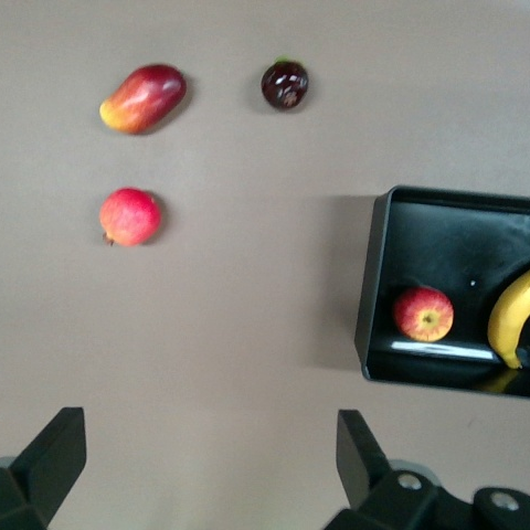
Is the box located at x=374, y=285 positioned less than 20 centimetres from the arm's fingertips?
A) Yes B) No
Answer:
B)
